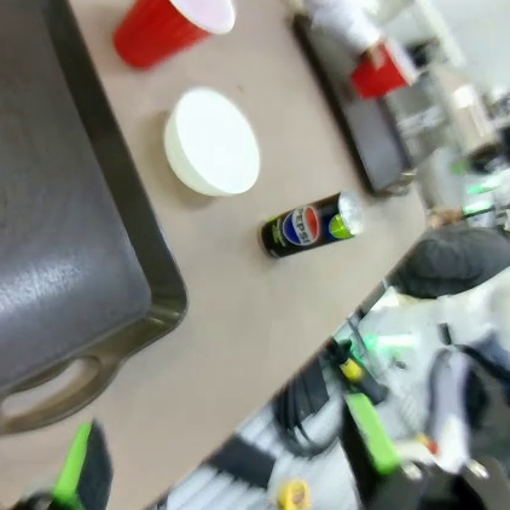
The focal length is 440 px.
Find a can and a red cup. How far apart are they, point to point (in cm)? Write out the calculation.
Can: at (330, 219), depth ≈ 43.3 cm
Red cup: at (185, 6), depth ≈ 36.5 cm
Gap across the image ≈ 24.4 cm
Depth gap = 43.3 - 36.5 = 6.8 cm
Distance = sqrt(gap across the image^2 + depth gap^2) = sqrt(24.4^2 + 6.8^2) = 25.3 cm
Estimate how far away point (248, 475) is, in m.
0.57
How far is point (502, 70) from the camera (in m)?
3.46
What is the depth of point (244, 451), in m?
0.58
